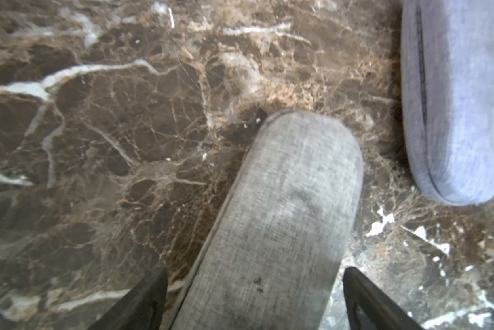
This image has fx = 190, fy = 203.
the grey fabric eyeglass case located at (x=455, y=105) range from camera: 4 in
the grey fabric eyeglass case located at (x=455, y=105) left-right offset from the jaws: Right 4 in
